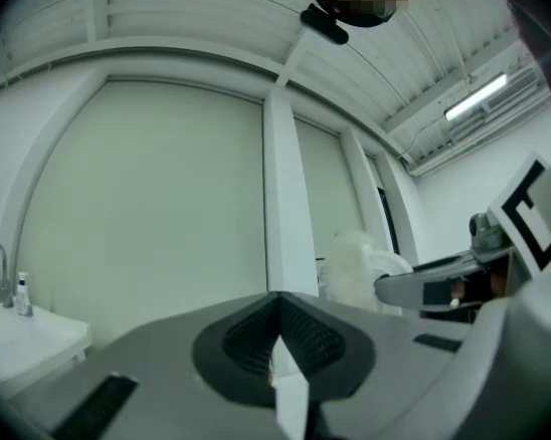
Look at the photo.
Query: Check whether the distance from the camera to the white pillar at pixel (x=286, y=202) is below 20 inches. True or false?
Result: False
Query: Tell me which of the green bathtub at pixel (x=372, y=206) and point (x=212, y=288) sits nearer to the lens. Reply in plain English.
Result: The camera can't see the green bathtub from here.
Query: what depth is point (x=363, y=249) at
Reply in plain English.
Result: I'd say 6.4 inches.
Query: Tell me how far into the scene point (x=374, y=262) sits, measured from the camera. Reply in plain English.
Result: Approximately 5.9 inches.
